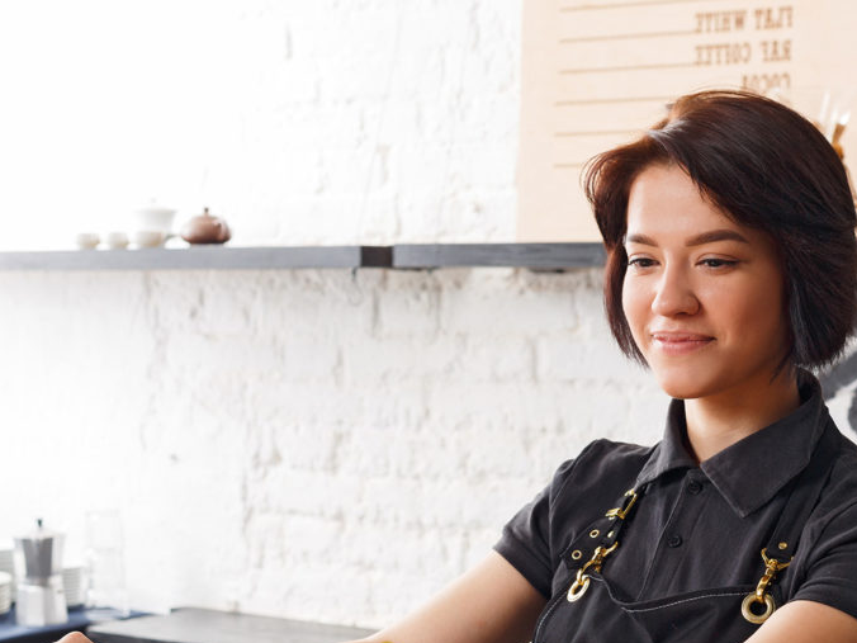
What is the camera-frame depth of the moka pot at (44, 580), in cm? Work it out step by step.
Edges: (37, 519), (44, 627)
Actual size across the view ≈ 27.0 cm
Size in pixels = √((44 − 37)² + (627 − 519)²) = 108 px
Focal length ≈ 1390 px
Distance = focal length × actual size / size in pixels = 1390 × 27.0 / 108 = 347.5 cm
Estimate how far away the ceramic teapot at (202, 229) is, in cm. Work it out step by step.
Edges: (179, 230), (232, 230)
Actual size across the view ≈ 13.0 cm
Size in pixels = 232 − 179 = 53 px
Distance = focal length × actual size / size in pixels = 1390 × 13.0 / 53 = 340.9 cm
